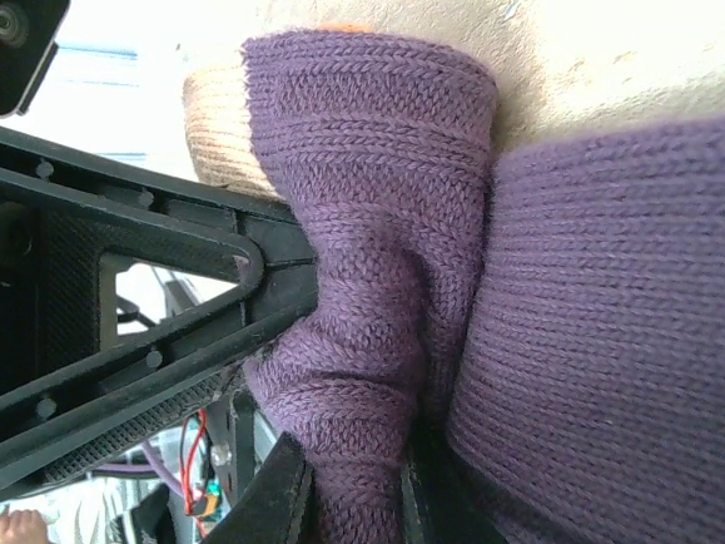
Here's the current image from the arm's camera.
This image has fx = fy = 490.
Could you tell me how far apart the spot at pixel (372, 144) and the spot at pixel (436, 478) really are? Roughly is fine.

Measured point to point, the spot at pixel (372, 144) and the spot at pixel (436, 478) are 2 inches apart.

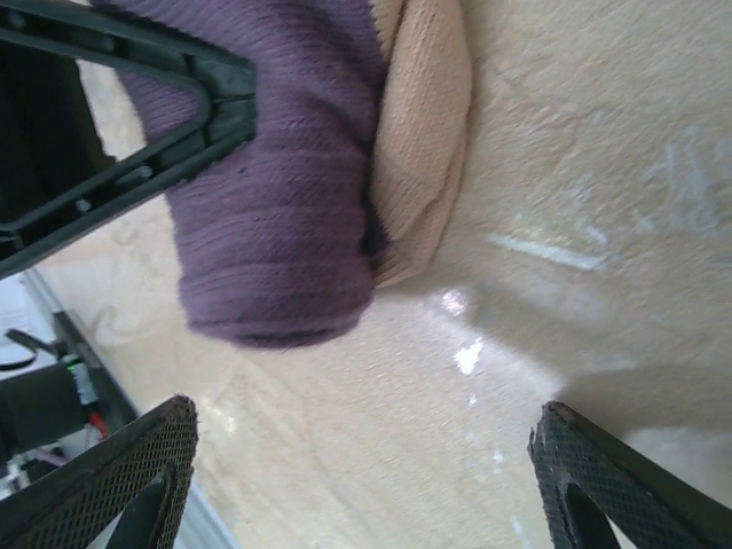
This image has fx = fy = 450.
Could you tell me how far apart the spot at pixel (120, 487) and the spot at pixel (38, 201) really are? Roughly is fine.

Measured point to point, the spot at pixel (120, 487) and the spot at pixel (38, 201) are 3 inches apart.

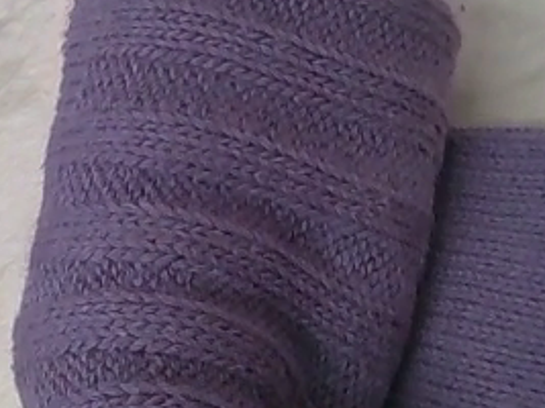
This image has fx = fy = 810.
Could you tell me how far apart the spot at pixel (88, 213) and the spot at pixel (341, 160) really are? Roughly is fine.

Measured point to point, the spot at pixel (88, 213) and the spot at pixel (341, 160) are 1 inch apart.

